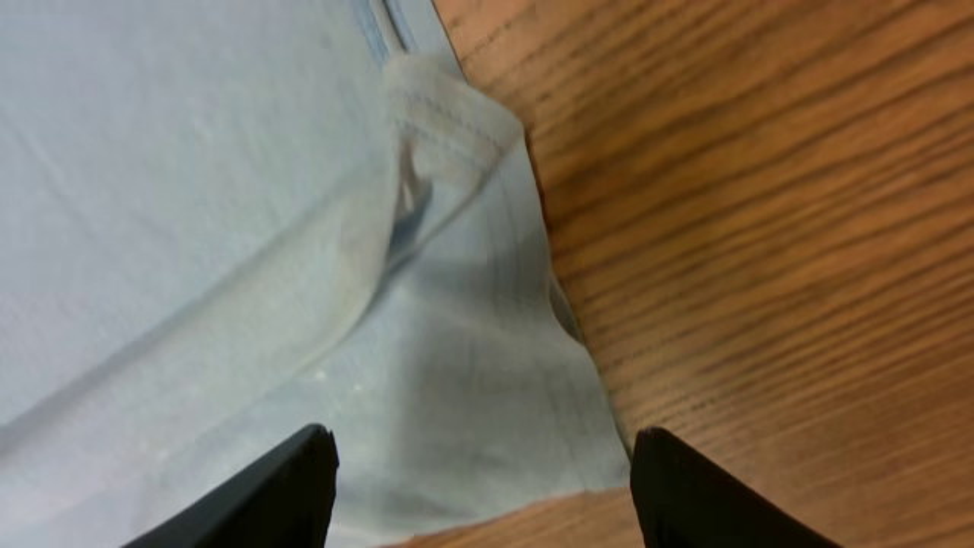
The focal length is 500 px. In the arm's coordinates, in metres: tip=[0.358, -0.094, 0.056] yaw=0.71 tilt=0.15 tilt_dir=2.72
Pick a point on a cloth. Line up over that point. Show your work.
Cloth: at (276, 274)
Where the gripper would land: (496, 325)
Gap right in the image ≈ -0.071 m
Gap up in the image ≈ 0.015 m
Image right, in the arm's axes = (cos(yaw), sin(yaw)) = (cos(0.71), sin(0.71)) = (0.758, 0.652)
Image up, in the arm's axes = (-sin(yaw), cos(yaw)) = (-0.652, 0.758)
Move = gap right × image right + gap up × image up = -0.071 × (0.758, 0.652) + 0.015 × (-0.652, 0.758) = (-0.064, -0.035) m
Goal = tip + move = (0.358, -0.094) + (-0.064, -0.035) = (0.294, -0.129) m
Distance to move = √((-0.064)² + (-0.035)²) = 0.073 m
Lined up before moving (within 0.02 m)? 0.073 ≥ 0.02, so no
